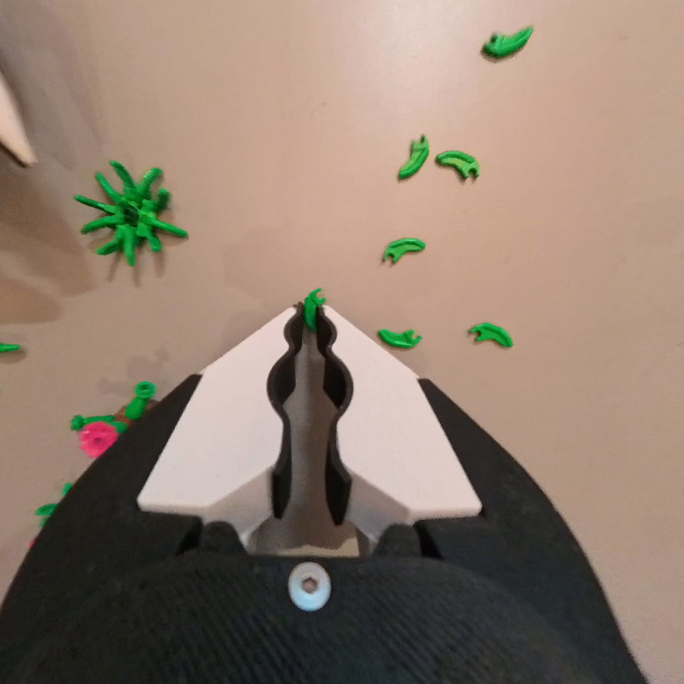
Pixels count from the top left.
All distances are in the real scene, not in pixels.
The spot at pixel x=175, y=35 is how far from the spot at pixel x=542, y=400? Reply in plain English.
Looks like 22.9 cm.

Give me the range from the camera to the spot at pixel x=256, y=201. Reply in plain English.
Estimated at 15.7 cm.

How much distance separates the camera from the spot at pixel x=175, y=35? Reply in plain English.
14.9 cm.

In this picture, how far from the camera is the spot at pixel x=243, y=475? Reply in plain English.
Estimated at 6.8 cm.

